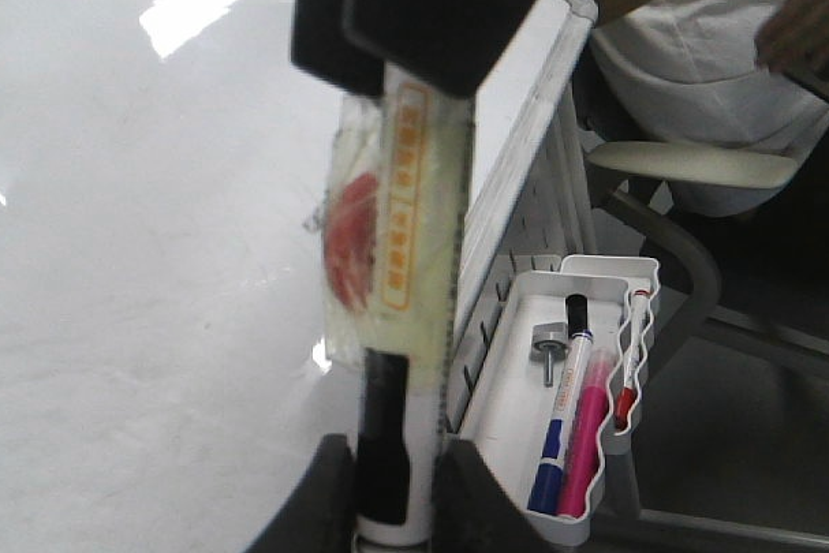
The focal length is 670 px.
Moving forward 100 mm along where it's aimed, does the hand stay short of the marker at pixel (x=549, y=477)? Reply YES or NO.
YES

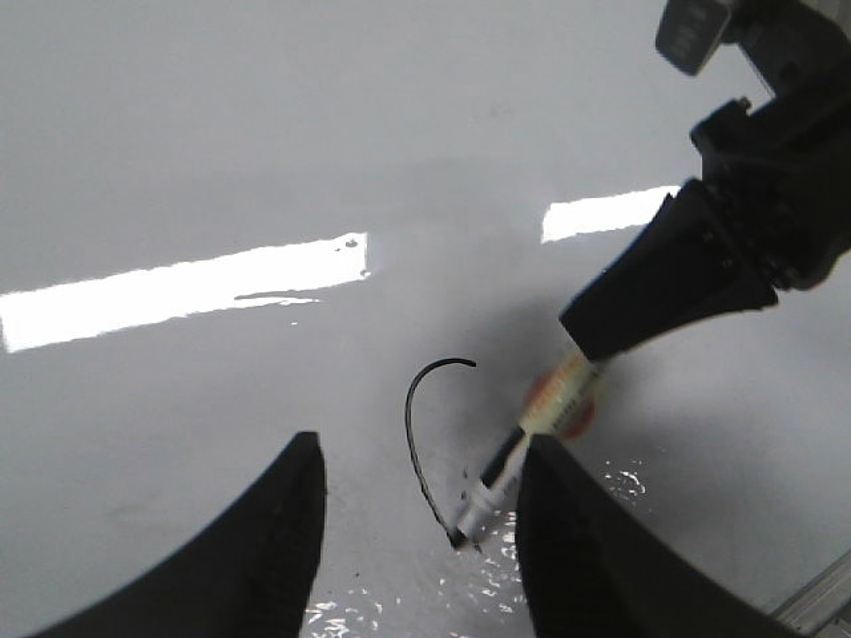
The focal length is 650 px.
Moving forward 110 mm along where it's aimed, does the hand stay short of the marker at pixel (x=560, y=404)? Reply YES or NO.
YES

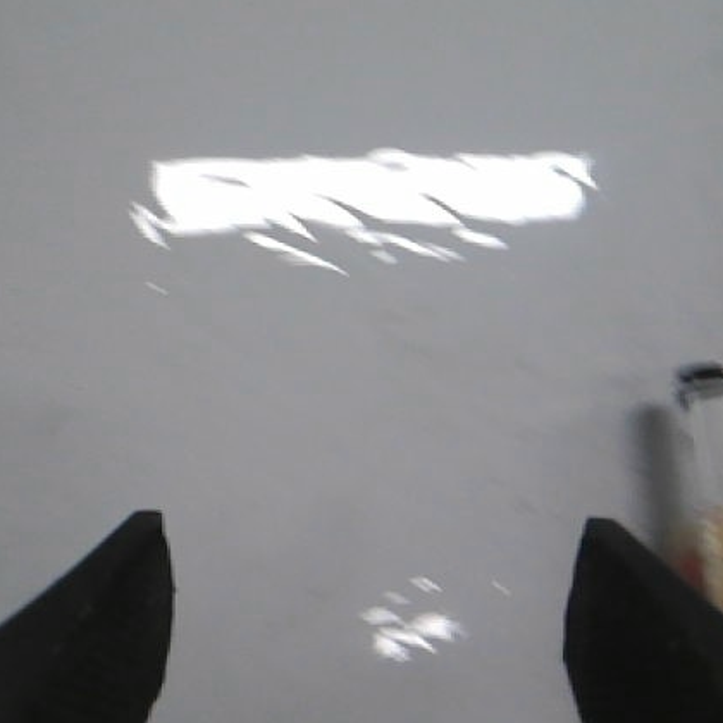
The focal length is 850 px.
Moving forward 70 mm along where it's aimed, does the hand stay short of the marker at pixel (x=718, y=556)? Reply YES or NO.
YES

